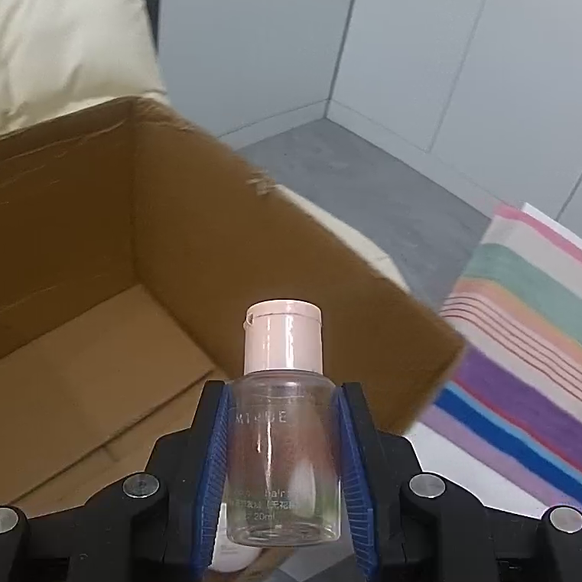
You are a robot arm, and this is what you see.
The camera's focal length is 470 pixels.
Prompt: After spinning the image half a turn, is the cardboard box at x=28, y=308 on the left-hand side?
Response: no

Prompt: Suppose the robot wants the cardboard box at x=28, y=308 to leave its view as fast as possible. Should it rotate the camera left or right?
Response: right

